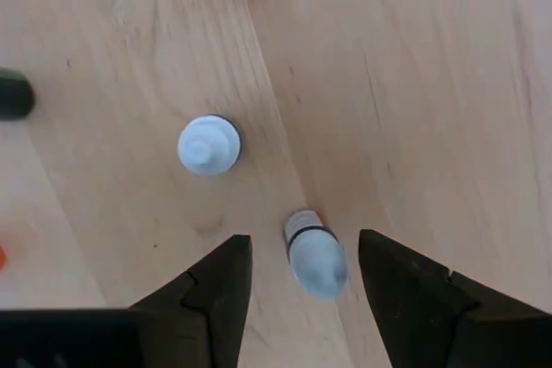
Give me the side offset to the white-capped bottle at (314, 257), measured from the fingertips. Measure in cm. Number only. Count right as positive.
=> +0.1
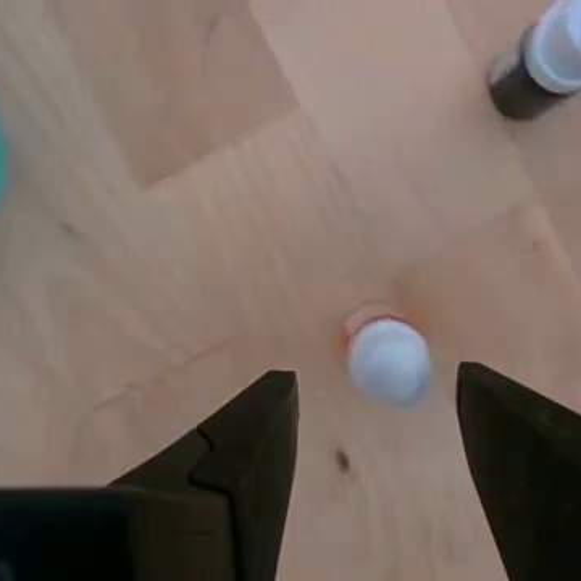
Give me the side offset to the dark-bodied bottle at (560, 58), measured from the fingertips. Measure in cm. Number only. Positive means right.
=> +3.7
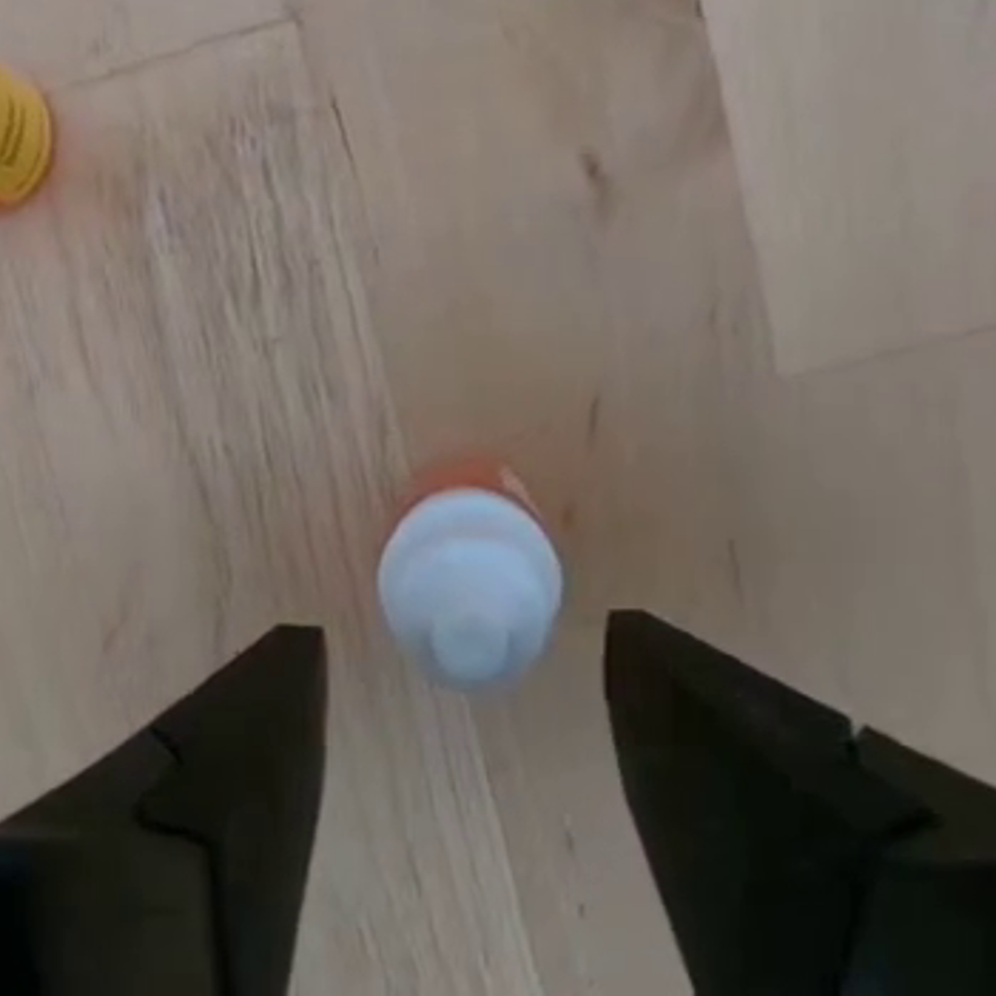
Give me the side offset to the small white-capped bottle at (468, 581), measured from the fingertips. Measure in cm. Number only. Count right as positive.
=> -0.3
